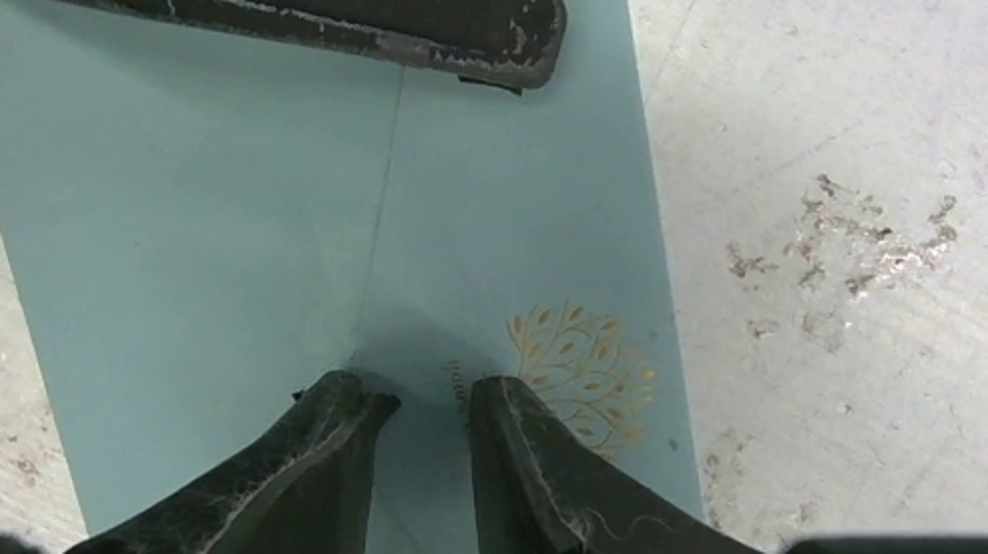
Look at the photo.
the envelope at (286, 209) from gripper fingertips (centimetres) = 3.9
